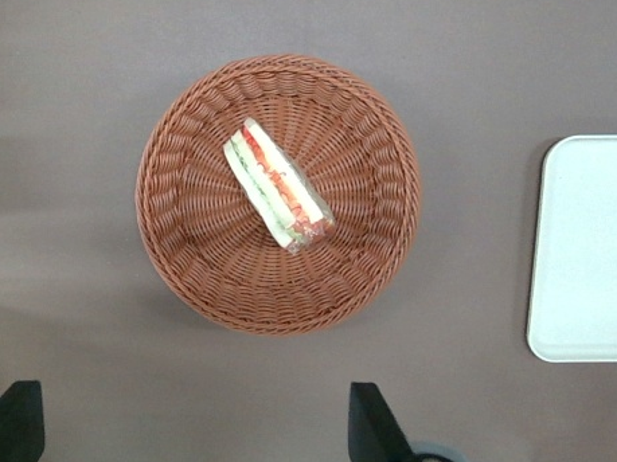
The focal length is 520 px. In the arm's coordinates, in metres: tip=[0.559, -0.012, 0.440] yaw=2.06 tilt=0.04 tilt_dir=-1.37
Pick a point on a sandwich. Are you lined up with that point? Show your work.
Sandwich: at (296, 215)
Spot straight below the gripper: (239, 210)
Gap right in the picture: about 0.054 m
Gap up in the picture: about 0.010 m
Picture right, in the arm's axes = (cos(yaw), sin(yaw)) = (cos(2.06), sin(2.06)) = (-0.470, 0.883)
Picture up, in the arm's axes = (-sin(yaw), cos(yaw)) = (-0.883, -0.470)
Move = gap right * picture right + gap up * picture up = 0.054 * (-0.470, 0.883) + 0.010 * (-0.883, -0.470) = (-0.034, 0.043) m
Target = tip + move = (0.559, -0.012) + (-0.034, 0.043) = (0.525, 0.031) m
Length of the move = sqrt((-0.034)^2 + 0.043^2) = 0.055 m
Lined up (within 0.02 m)? 0.055 >= 0.02, so no
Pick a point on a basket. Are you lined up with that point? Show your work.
Basket: at (210, 243)
Spot straight below the gripper: (239, 210)
Gap right in the picture: about -0.034 m
Gap up in the picture: about -0.038 m
Picture right, in the arm's axes = (cos(yaw), sin(yaw)) = (cos(2.06), sin(2.06)) = (-0.470, 0.883)
Picture up, in the arm's axes = (-sin(yaw), cos(yaw)) = (-0.883, -0.470)
Move = gap right * picture right + gap up * picture up = -0.034 * (-0.470, 0.883) + (-0.038) * (-0.883, -0.470) = (0.050, -0.012) m
Target = tip + move = (0.559, -0.012) + (0.050, -0.012) = (0.609, -0.024) m
Length of the move = sqrt(0.050^2 + (-0.012)^2) = 0.051 m
Lined up (within 0.02 m)? 0.051 >= 0.02, so no
